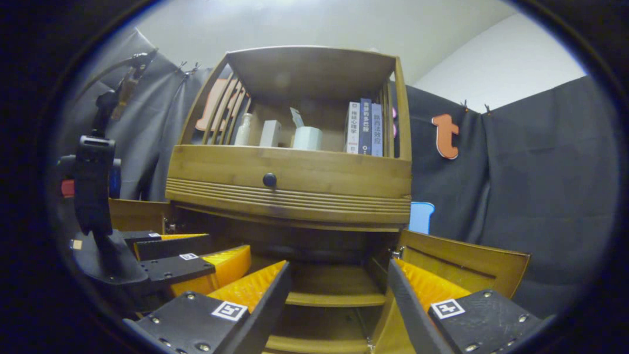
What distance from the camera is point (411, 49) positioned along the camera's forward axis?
1.875 metres

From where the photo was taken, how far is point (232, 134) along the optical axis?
2.332ft

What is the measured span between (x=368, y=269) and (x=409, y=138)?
48.6 centimetres

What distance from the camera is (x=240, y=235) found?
0.705 metres

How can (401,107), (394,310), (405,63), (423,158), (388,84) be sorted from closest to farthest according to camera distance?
(394,310) → (401,107) → (388,84) → (423,158) → (405,63)

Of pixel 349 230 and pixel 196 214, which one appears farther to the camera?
pixel 196 214

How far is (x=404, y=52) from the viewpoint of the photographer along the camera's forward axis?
195.6 centimetres

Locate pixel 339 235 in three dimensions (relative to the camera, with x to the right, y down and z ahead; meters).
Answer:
(0.091, 0.252, 0.685)

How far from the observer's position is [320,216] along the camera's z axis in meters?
0.338

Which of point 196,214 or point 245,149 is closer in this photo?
point 245,149

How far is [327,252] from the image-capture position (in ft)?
2.203

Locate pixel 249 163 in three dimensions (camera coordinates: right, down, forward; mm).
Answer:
(-132, -32, 369)

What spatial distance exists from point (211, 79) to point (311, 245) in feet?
2.537

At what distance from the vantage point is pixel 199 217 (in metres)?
0.503

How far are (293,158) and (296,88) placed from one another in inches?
21.30

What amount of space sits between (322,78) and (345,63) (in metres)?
0.122

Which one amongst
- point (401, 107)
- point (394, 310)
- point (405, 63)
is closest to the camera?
point (394, 310)

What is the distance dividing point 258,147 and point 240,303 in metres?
0.341

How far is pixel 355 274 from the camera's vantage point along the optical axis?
1.760 feet

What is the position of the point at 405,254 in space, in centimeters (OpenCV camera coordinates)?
(17.0, 16.9, 30.5)

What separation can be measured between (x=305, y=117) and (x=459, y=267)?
0.775 metres

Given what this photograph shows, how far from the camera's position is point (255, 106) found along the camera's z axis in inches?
32.04

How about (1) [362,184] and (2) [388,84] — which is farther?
(2) [388,84]
